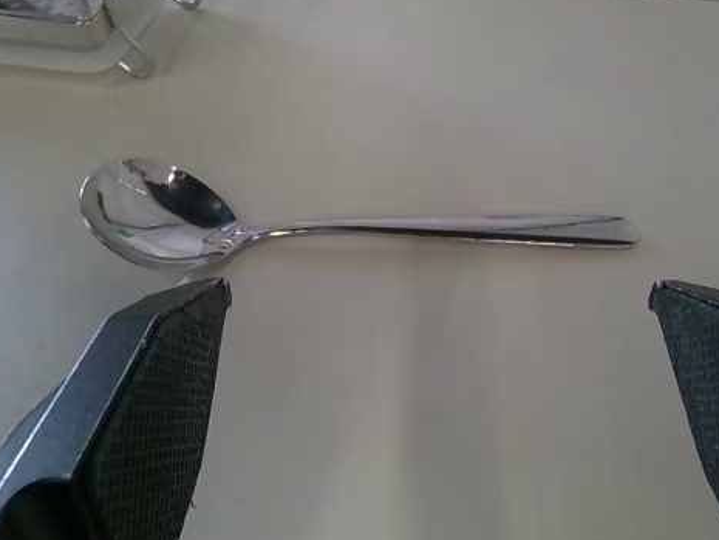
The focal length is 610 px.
Q1. what is distance of the spot at <521, 291> to the camera
I need it in mm. A rough figure will do. Leave out the unit.
A1. 175

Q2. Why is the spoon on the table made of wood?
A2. The spoon is not wooden; it appears to be made of shiny metal.

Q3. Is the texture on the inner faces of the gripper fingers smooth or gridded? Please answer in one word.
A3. Gridded

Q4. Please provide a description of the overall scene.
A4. A shiny utensil lies horizontally on a plain, pale surface. Two dark gripper fingers extend into view from the lower left and right sides, and part of a clear object with metallic parts is visible in the upper left corner.

Q5. Depth of the spot at <501, 506> from the viewer, in mm? A rough figure will do. Leave out the unit.
A5. 140

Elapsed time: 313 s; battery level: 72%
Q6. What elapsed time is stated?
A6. The stated elapsed time is 313 s.

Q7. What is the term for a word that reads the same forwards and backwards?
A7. Such a word is called a palindrome.

Q8. Tell me whether the spoon at <328, 223> is closer to the camera than the spot at <401, 502>. Write 1 for yes and 0 for no.
A8. 0

Q9. From the spoon at <328, 223>, how far is the spot at <401, 502>, in mm? A rough figure will do. Leave out the unit.
A9. 85

